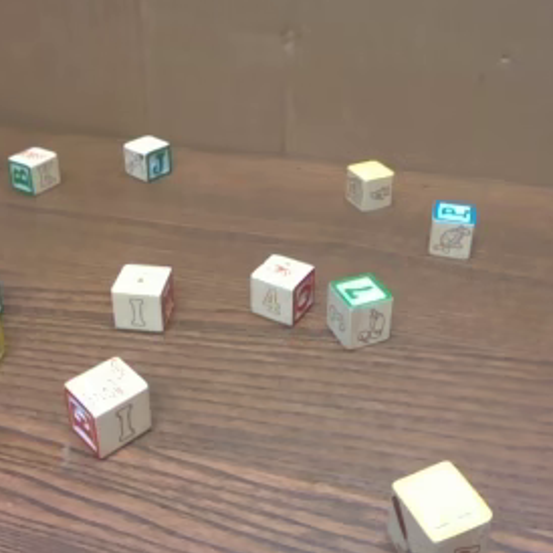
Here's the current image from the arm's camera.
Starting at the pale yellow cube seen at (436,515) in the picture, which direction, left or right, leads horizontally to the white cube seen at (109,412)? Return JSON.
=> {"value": "left"}
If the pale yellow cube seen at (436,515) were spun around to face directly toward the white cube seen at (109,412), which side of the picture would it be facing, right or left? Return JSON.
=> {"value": "left"}
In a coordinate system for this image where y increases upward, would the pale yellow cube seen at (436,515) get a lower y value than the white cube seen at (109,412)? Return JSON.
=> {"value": "yes"}
